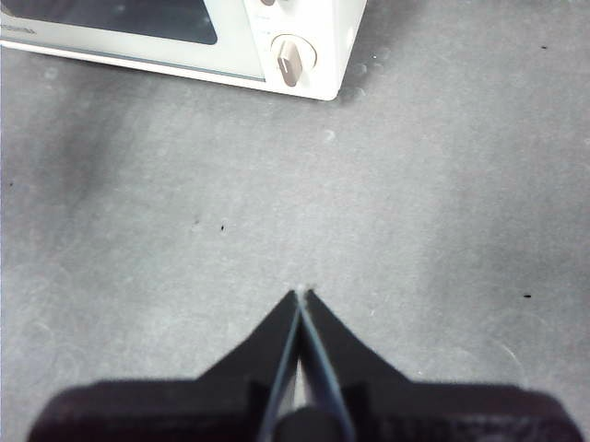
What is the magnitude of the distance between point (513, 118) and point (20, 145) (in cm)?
47.0

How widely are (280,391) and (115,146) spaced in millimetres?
378

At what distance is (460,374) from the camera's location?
29.8cm

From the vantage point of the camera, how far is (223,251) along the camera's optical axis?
352mm

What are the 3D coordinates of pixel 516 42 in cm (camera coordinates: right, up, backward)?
(20.6, 17.0, -40.1)

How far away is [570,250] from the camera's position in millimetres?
322

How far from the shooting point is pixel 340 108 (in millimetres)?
395

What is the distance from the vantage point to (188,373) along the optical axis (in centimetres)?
31.8

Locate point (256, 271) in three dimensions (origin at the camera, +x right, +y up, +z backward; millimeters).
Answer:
(-38, -43, -343)

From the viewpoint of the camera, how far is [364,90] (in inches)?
15.73

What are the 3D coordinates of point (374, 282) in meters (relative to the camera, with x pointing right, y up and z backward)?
(0.057, -0.050, -0.329)

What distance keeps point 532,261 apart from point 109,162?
1.243ft

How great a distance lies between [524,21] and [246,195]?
32.2 cm

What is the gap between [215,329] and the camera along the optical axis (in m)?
0.33

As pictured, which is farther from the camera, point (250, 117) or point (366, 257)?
point (250, 117)

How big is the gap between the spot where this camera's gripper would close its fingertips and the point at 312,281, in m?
0.20

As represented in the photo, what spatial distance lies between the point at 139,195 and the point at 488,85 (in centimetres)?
33.6

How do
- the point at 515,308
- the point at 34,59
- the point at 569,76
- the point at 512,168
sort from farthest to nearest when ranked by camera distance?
the point at 34,59 → the point at 569,76 → the point at 512,168 → the point at 515,308

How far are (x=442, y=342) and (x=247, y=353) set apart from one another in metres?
0.26

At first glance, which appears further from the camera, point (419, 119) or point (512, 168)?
point (419, 119)

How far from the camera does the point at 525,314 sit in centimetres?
30.8

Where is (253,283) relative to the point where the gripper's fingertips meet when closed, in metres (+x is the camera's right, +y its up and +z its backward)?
(-0.039, -0.026, -0.206)

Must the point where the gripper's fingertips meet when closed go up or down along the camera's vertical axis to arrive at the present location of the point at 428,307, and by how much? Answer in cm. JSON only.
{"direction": "down", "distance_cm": 4.1}

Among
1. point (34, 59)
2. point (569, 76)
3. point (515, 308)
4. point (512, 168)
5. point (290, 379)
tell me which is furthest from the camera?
point (34, 59)

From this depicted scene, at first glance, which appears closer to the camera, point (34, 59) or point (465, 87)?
point (465, 87)

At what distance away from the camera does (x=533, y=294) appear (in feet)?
1.02

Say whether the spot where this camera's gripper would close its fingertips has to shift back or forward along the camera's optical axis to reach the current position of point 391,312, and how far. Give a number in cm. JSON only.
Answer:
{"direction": "forward", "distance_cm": 18.5}
